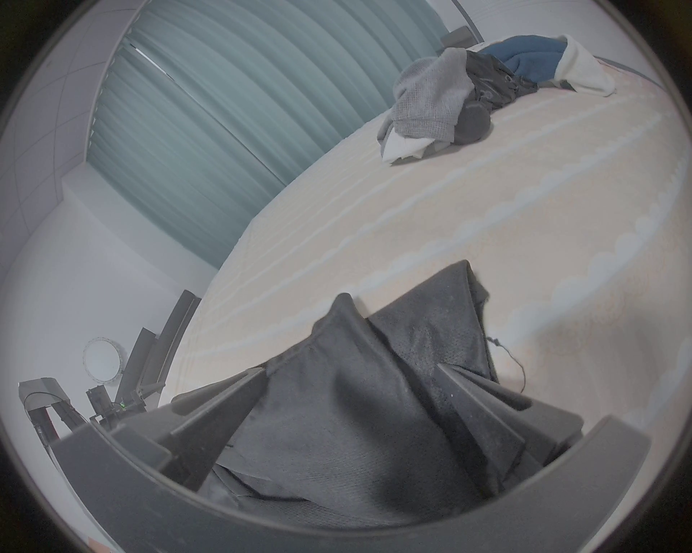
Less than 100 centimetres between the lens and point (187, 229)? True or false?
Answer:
false
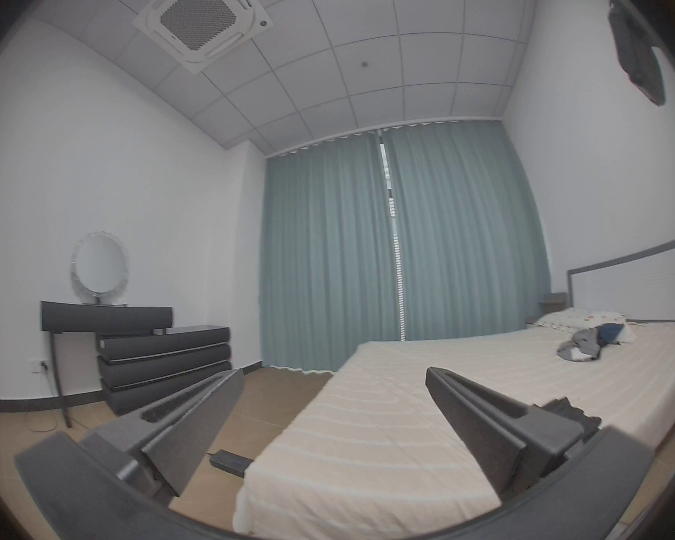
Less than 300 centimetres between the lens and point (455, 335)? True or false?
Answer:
true
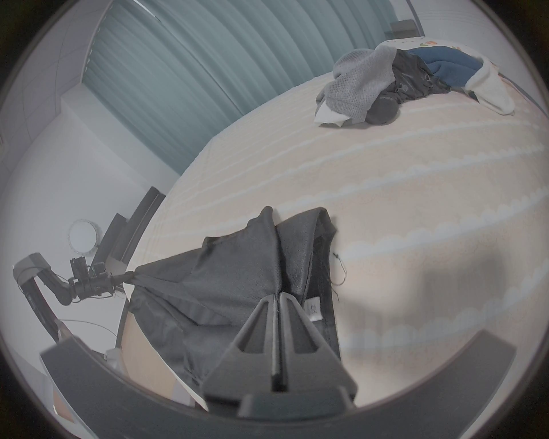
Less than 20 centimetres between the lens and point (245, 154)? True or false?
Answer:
false
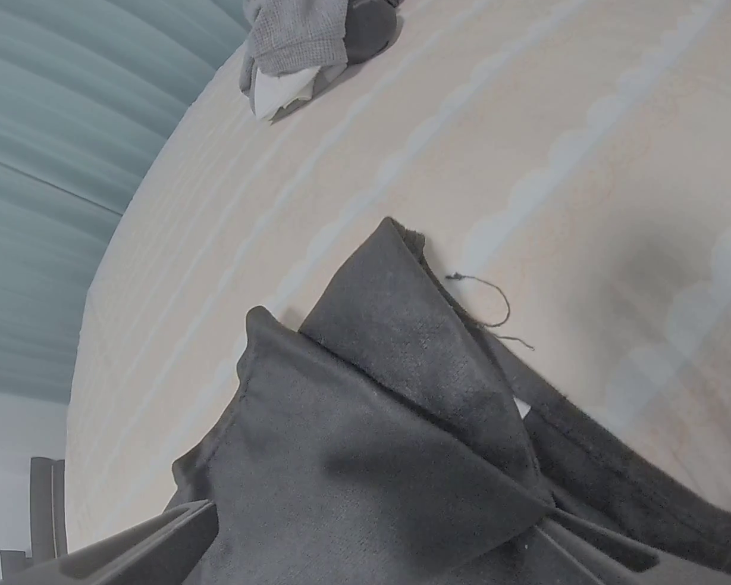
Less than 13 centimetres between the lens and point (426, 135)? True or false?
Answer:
false
